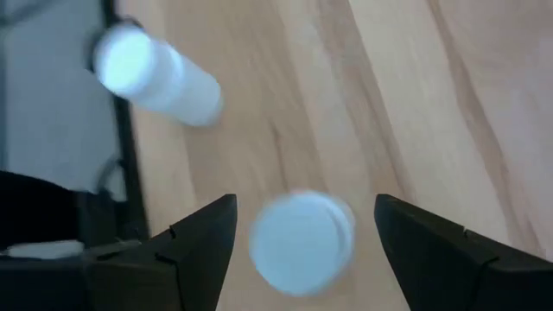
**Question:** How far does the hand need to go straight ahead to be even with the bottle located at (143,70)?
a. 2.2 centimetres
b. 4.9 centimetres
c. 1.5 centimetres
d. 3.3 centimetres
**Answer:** b.

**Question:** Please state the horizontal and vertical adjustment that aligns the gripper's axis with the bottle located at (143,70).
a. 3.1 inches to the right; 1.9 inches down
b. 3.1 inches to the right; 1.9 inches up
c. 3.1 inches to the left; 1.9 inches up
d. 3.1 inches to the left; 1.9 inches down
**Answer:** c.

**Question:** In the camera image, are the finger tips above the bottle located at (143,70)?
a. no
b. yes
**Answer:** a.

